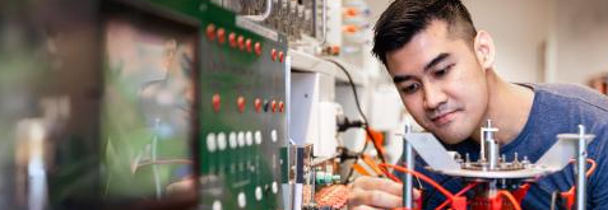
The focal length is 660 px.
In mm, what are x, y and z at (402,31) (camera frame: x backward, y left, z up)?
(-1452, -214, 161)

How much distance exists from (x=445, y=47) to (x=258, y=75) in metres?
0.51

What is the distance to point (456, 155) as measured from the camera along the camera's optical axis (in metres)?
1.16

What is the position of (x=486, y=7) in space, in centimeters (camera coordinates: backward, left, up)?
(-874, -240, 129)

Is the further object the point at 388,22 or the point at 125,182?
the point at 388,22

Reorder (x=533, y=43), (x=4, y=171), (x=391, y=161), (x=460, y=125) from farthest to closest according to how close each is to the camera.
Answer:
(x=533, y=43) → (x=391, y=161) → (x=460, y=125) → (x=4, y=171)

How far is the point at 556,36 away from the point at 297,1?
5.75 m

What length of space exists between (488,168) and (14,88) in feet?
2.29

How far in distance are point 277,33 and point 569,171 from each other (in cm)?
76

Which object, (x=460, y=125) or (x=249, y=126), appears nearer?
(x=249, y=126)

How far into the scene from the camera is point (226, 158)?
3.33 feet

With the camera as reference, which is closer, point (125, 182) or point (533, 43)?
point (125, 182)

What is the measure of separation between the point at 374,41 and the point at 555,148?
1.90ft

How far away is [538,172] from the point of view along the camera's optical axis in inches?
38.7

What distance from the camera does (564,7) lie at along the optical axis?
24.1 ft

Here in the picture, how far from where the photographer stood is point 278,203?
1258 millimetres

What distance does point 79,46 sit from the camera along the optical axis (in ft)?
2.27

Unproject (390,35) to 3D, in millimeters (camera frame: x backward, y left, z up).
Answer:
(-1466, -191, 154)

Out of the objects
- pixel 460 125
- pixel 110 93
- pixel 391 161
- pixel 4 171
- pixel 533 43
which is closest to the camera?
pixel 4 171

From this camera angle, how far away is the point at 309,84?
76.6 inches

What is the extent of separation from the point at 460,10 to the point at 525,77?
758cm

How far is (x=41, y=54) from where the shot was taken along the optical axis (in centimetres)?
66

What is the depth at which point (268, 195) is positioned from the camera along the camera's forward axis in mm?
1195
